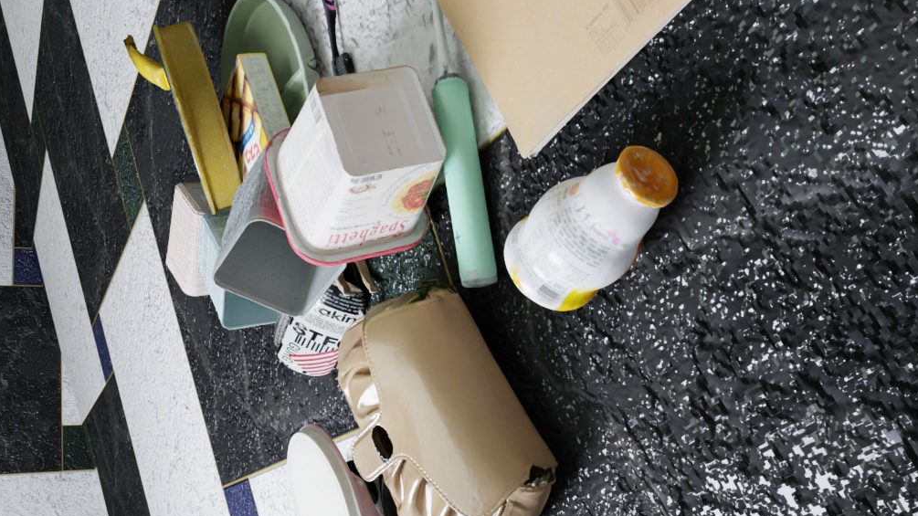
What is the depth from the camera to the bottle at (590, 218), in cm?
46.5
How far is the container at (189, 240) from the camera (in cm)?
100.6
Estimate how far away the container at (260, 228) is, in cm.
72.2
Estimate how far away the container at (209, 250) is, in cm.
92.2
